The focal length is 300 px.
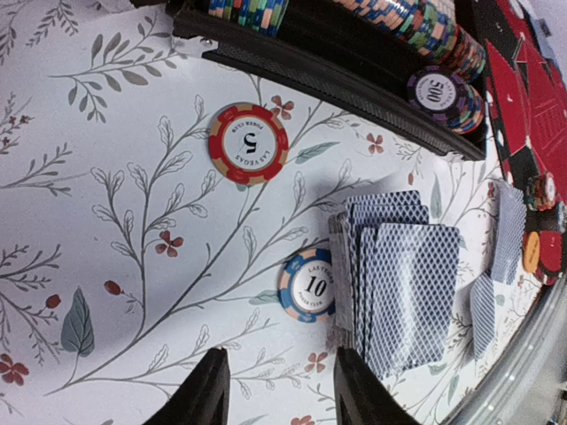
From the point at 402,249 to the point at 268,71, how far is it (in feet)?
0.370

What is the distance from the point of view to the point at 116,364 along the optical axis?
0.375ft

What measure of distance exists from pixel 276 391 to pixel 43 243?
139 mm

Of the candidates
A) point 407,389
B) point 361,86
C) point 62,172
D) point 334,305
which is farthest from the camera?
point 407,389

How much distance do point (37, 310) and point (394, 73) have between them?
9.41 inches

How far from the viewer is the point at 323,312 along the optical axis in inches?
6.07

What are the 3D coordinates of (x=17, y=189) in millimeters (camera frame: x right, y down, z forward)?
(-118, -9, 99)

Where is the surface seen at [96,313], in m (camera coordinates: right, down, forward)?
(-0.083, 0.047, 0.112)

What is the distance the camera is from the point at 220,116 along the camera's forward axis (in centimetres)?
13.4

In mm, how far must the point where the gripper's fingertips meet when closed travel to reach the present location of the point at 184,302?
57

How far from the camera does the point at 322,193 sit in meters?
0.158

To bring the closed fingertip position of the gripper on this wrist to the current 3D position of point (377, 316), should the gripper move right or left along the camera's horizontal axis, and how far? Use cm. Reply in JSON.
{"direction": "right", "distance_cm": 4.8}

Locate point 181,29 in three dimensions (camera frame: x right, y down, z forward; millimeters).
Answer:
(-42, -76, 108)

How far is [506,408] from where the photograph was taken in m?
0.269

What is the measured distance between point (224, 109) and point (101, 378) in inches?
5.66

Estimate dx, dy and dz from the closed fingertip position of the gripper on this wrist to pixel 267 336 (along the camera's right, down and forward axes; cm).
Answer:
(-0.7, 1.3, 5.0)

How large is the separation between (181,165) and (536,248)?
1.239 ft

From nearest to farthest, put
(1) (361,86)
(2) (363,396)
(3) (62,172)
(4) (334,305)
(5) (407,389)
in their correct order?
(2) (363,396), (3) (62,172), (1) (361,86), (4) (334,305), (5) (407,389)

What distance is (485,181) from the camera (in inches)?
8.84

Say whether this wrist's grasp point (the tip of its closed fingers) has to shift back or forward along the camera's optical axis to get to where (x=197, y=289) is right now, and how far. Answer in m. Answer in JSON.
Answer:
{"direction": "forward", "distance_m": 0.038}

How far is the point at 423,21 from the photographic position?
14.3cm

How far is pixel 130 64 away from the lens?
0.394 feet

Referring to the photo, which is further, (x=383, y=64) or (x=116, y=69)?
(x=383, y=64)

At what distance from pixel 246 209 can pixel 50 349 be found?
0.119 m

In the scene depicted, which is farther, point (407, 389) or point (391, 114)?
point (407, 389)

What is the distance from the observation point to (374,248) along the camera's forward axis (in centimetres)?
14.0
